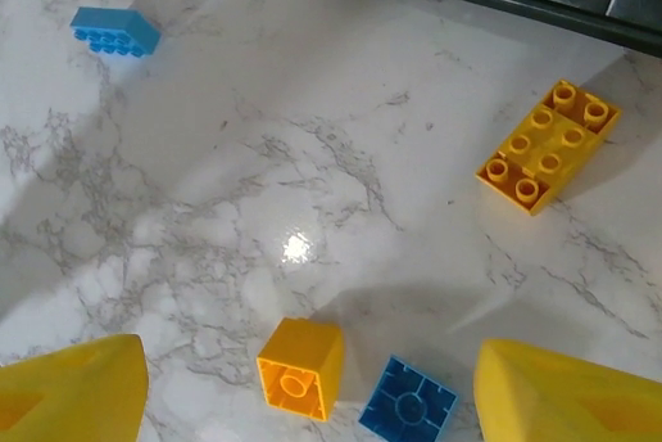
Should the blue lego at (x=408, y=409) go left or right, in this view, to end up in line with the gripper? Left.
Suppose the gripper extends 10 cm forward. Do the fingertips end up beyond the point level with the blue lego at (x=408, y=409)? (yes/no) Yes.
